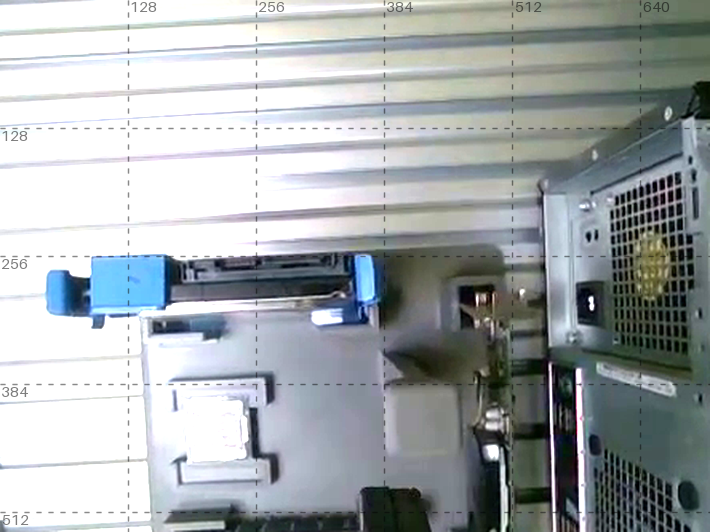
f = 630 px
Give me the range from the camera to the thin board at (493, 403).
Roughly 30.3 centimetres
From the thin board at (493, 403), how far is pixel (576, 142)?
Roughly 17.6 centimetres
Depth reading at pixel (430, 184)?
Roughly 38.4 centimetres
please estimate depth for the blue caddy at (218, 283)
Roughly 22.5 centimetres
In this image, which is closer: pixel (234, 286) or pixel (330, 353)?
Pixel (234, 286)
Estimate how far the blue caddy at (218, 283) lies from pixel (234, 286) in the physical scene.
Roughly 0.6 centimetres
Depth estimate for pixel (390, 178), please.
Roughly 38.4 centimetres
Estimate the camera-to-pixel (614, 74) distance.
Roughly 39.0 centimetres
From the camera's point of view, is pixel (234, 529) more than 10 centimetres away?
Yep
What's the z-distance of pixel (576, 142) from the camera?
Roughly 38.7 centimetres
